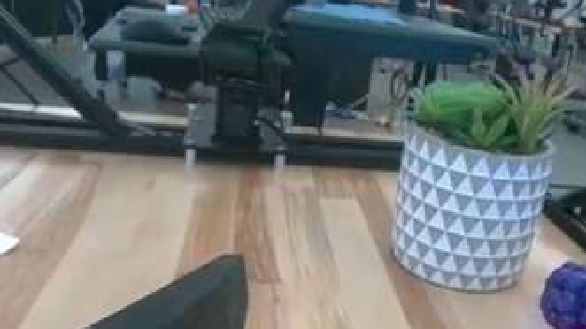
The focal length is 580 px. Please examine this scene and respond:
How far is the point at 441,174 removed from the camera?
0.451m

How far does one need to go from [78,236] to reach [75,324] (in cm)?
13.0

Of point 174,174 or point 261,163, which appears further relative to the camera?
point 261,163

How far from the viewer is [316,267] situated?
497 millimetres

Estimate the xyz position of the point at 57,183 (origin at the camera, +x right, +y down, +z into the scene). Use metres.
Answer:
(-0.234, 0.019, 0.625)

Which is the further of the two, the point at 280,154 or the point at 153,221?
the point at 280,154

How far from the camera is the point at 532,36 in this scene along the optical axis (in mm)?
4599

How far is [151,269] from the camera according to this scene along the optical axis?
47.8cm

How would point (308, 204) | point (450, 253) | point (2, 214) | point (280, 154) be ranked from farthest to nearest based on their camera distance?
point (280, 154)
point (308, 204)
point (2, 214)
point (450, 253)

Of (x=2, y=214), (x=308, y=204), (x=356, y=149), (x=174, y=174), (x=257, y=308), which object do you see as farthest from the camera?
(x=356, y=149)

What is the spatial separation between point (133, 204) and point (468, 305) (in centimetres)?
33.5

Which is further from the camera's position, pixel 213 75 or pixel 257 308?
pixel 213 75

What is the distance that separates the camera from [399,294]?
46.4cm

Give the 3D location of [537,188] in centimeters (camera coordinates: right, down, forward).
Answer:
(20.0, 2.0, 44.9)

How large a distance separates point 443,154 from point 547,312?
14.9 centimetres

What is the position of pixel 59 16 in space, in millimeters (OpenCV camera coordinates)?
(-1405, -903, 3807)

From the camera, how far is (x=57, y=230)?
0.529 metres

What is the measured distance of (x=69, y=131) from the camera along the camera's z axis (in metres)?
0.725

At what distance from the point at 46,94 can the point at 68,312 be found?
477 mm

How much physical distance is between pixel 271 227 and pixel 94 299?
0.184 metres

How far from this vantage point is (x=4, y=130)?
0.712 metres

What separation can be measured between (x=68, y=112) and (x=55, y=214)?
240 millimetres

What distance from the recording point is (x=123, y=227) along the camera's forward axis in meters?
0.542
